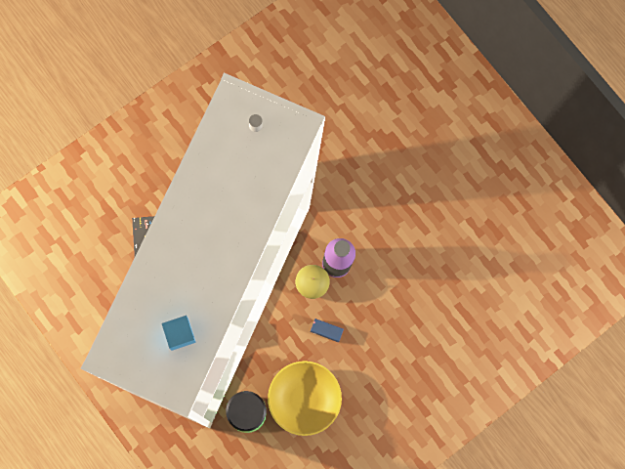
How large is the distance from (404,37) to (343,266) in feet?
1.783

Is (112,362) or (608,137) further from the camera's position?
(608,137)

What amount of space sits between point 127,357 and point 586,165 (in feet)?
3.587

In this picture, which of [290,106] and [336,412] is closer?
[290,106]

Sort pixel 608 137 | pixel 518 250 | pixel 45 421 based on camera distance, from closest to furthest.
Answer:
pixel 608 137 < pixel 518 250 < pixel 45 421

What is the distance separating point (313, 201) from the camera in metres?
2.132

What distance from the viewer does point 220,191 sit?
5.002 ft

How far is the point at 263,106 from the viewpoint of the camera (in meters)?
1.554

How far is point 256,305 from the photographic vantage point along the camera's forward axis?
2.072m

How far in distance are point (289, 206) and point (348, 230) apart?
1.066 feet

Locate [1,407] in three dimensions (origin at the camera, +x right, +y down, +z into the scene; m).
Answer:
(-0.828, 0.462, 2.792)

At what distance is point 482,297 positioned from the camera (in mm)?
2106

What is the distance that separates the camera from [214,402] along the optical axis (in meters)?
2.029

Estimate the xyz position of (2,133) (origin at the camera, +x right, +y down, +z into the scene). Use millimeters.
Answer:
(-872, -284, 2948)

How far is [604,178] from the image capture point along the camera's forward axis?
6.876 feet

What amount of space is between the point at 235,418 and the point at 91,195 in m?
0.549

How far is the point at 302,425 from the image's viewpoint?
2025 millimetres
